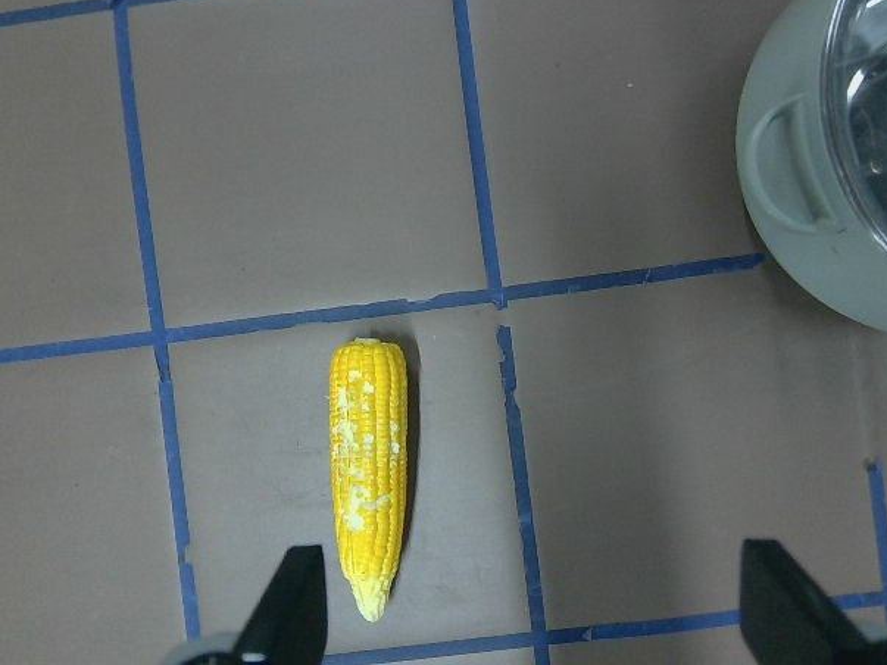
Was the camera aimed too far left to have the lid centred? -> yes
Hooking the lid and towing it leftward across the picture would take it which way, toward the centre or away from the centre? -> toward the centre
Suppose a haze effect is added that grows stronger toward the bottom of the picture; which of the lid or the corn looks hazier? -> the corn
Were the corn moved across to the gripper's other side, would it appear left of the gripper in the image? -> no
